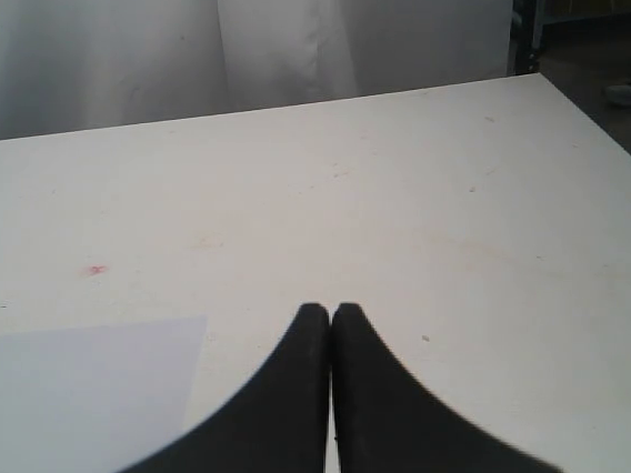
The spot at (354, 396) — depth in cm? Leave out the unit.
7.9

What's the difference between how far the spot at (281, 47) is and how far the spot at (127, 287) is from the camera in cm? Leave out the unit.
27.1

In this image, is the spot at (109, 187) over 40 cm away from the camera? Reply YES or NO.
YES

